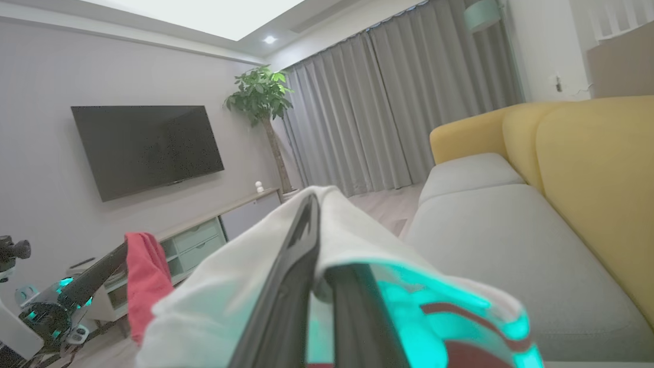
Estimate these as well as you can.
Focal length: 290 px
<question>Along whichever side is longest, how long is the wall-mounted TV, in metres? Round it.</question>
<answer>Approximately 1.2 meters</answer>
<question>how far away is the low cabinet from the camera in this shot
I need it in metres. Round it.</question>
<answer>Approximately 2.4 meters</answer>
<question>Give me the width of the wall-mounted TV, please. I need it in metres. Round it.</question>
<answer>Approximately 0.7 meters</answer>
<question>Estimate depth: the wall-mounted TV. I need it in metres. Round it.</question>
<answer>Approximately 2.5 meters</answer>
